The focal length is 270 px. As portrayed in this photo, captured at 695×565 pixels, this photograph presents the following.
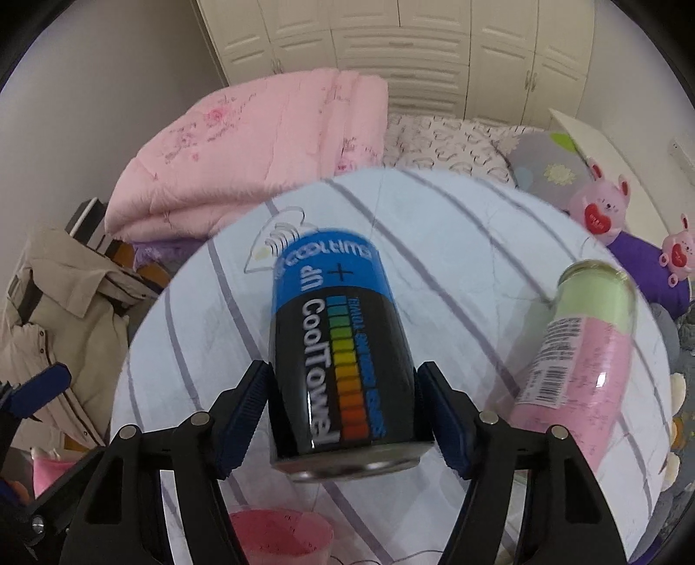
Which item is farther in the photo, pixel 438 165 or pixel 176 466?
pixel 438 165

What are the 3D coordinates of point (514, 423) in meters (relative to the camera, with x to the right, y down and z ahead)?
(0.085, 0.062, 0.101)

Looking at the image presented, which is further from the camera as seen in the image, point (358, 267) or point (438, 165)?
point (438, 165)

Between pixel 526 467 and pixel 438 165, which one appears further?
pixel 438 165

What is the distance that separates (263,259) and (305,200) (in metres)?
0.068

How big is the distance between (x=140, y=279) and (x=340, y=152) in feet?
2.445

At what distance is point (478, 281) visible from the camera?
0.172 m

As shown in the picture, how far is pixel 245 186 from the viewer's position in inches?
21.85

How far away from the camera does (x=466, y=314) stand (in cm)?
16.4

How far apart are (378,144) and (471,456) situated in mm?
831

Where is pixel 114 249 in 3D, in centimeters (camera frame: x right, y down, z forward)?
(-140.9, -30.2, 119.3)

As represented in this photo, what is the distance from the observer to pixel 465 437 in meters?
0.064

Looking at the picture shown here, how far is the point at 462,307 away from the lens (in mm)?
166

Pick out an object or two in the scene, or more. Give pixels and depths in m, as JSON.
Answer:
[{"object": "round striped table", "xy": [456, 243], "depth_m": 0.188}]

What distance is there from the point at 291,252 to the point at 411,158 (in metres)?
0.937

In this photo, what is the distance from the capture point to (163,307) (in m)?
0.203

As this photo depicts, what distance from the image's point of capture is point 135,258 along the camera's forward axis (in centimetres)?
87.8

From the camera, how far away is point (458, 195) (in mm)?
210
